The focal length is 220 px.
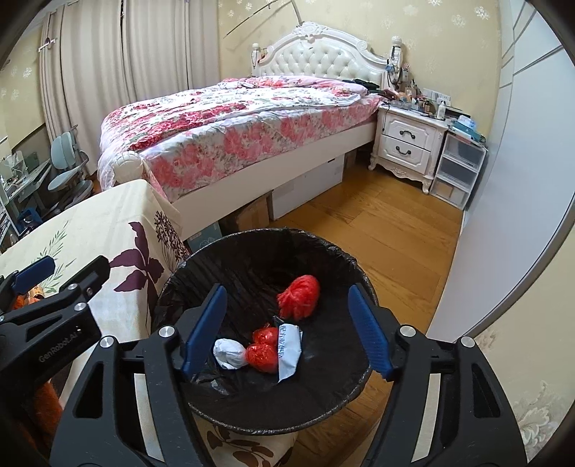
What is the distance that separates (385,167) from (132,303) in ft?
5.885

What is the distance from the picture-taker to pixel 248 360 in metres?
0.275

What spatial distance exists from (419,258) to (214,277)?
3.455 ft

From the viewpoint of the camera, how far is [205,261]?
30.3 cm

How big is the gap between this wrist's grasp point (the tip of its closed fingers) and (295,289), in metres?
0.196

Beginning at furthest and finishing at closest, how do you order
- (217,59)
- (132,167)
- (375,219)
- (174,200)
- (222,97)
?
(217,59) > (375,219) > (222,97) > (174,200) > (132,167)

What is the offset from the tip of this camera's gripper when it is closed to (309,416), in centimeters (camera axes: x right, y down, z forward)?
(1.9, 13.4, 2.2)

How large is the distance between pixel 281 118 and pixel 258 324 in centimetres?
79.2

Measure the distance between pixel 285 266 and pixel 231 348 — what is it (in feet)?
0.510

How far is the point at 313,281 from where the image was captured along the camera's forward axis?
326 mm

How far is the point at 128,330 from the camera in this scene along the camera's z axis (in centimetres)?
14.5

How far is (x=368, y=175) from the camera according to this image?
1623mm

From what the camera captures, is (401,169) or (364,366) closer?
(364,366)

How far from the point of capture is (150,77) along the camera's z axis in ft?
6.047

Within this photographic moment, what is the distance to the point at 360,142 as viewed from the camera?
4.773 ft

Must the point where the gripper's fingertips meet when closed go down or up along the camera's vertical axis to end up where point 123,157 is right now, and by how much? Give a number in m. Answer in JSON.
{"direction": "up", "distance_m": 0.232}

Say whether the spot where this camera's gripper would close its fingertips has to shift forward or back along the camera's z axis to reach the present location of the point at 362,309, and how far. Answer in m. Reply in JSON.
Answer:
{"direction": "back", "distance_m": 0.034}

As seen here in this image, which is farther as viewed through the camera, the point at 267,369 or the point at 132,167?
the point at 132,167

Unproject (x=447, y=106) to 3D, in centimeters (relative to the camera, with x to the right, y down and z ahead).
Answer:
(124.6, -98.6, 119.5)

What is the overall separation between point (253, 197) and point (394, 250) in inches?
29.30

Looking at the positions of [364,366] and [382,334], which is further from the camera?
[364,366]

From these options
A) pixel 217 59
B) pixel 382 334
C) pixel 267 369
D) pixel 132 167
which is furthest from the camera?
pixel 217 59

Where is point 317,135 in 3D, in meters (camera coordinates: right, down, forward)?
(0.150, -0.493, 1.057)

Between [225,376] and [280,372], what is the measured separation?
0.246 ft

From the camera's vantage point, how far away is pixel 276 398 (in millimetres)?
206

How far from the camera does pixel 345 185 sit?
1.506 m

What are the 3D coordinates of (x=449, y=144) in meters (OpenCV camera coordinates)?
(1.132, -0.615, 1.164)
